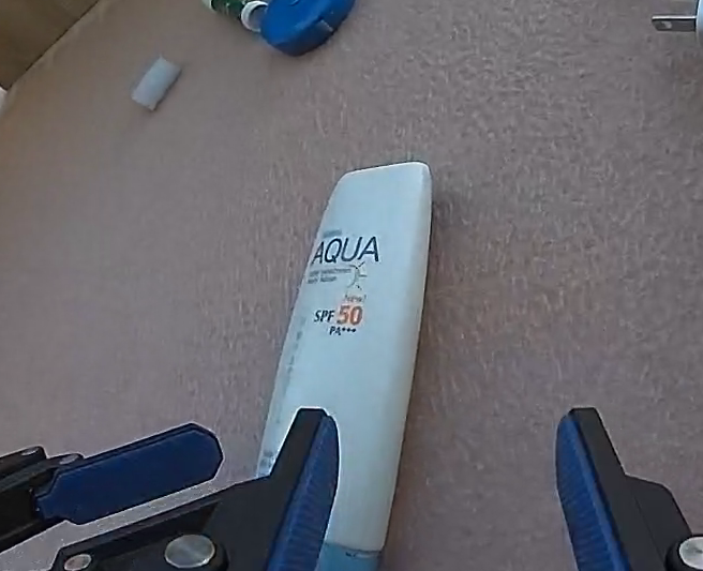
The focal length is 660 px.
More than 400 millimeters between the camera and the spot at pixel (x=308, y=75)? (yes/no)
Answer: no
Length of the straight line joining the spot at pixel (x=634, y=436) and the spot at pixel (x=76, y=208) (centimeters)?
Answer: 35.9 centimeters
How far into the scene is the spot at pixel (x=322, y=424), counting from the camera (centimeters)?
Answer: 11.5 centimeters
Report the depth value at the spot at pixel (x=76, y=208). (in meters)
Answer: 0.395 meters
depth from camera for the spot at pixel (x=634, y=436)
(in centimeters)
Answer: 14.6 centimeters
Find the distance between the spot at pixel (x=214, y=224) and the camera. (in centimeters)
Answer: 28.4 centimeters
